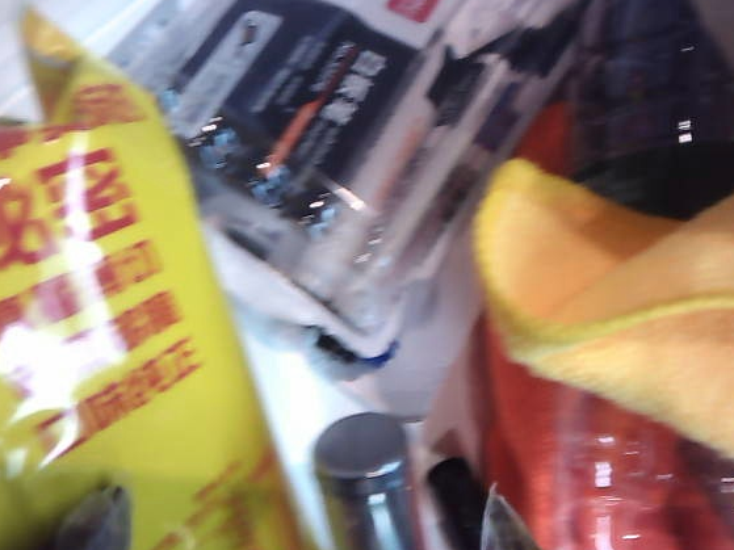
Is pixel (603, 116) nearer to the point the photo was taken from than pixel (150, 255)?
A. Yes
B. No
B
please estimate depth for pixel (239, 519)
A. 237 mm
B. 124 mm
B
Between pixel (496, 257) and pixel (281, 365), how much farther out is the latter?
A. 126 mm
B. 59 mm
B
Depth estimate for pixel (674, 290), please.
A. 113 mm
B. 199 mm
A
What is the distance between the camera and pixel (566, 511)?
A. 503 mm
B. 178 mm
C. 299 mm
B
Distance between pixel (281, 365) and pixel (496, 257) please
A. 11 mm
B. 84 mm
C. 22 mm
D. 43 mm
B
